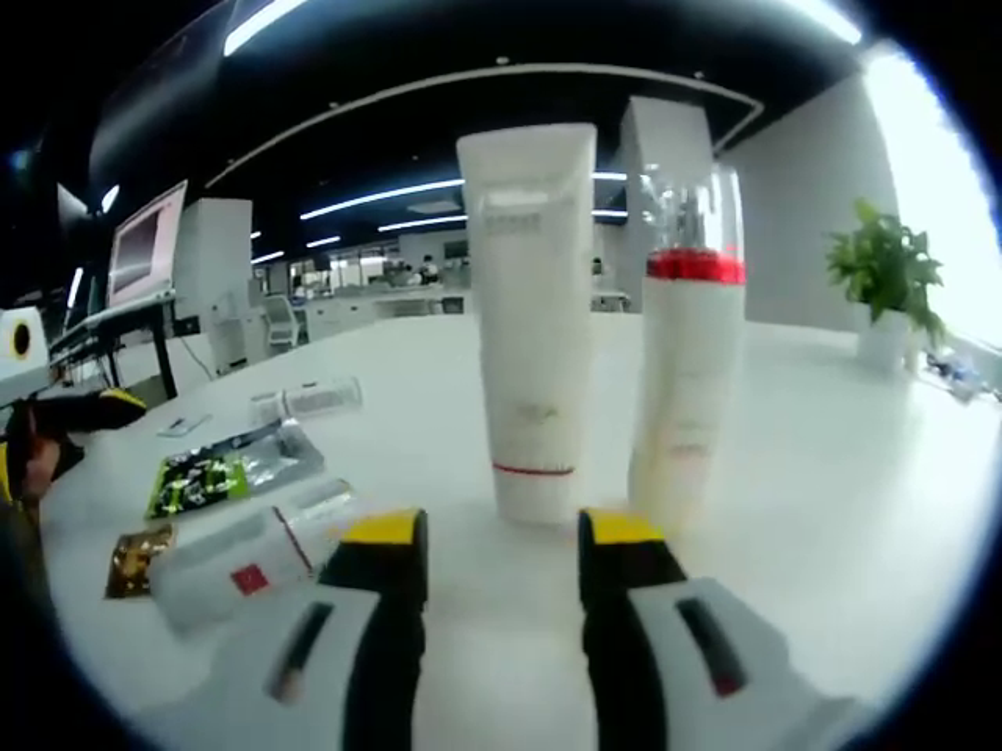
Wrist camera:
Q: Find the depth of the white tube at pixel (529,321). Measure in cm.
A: 12.7 centimetres
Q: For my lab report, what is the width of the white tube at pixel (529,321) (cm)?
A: 4.5 centimetres
